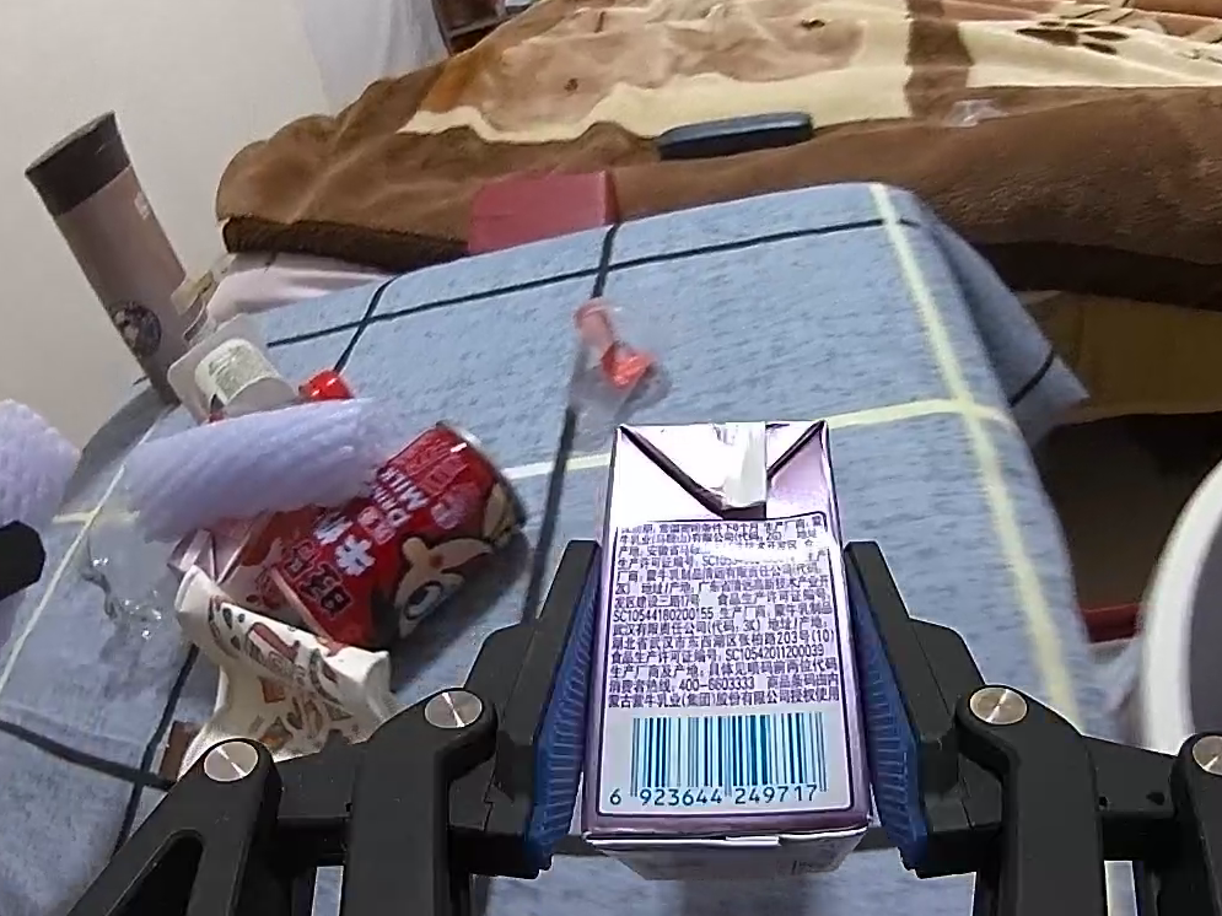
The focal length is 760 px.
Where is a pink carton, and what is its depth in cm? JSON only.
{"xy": [727, 747], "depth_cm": 8.7}
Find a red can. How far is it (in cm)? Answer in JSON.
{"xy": [386, 559], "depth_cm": 21.9}
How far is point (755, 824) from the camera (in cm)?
8.0
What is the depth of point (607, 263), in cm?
41.7
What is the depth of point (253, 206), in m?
0.670
